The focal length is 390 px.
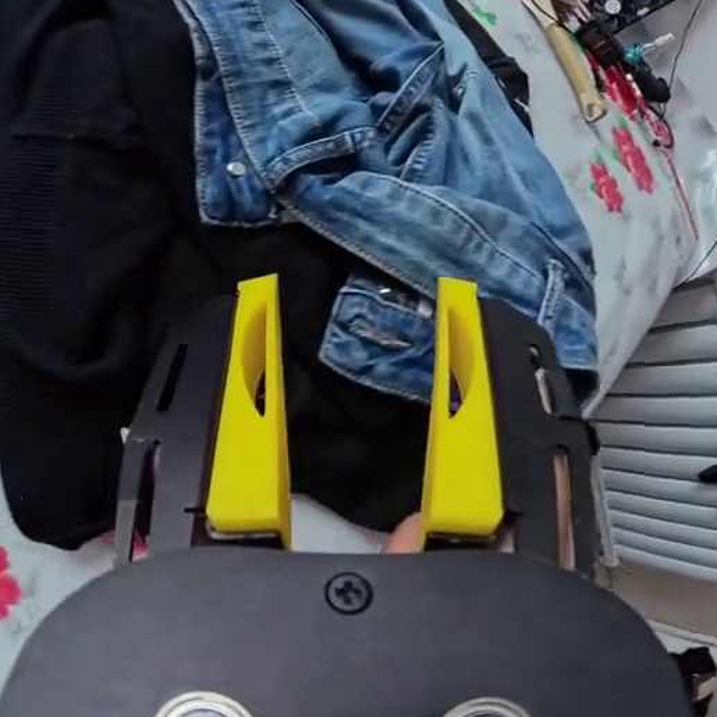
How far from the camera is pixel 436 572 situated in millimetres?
53

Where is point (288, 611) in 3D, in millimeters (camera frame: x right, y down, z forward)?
(-9, 36, 49)

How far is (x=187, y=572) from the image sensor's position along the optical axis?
0.05 m

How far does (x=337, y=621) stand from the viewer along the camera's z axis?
4.8cm

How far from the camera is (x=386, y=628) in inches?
1.88

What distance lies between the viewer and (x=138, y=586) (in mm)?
48

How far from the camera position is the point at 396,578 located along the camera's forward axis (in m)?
0.05

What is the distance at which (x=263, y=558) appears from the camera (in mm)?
53

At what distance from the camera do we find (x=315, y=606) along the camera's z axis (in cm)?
4.9

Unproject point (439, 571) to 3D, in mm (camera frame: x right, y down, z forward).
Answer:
(12, 31, 53)

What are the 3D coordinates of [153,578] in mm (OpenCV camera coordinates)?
(-29, 34, 49)

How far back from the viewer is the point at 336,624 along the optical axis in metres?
0.05
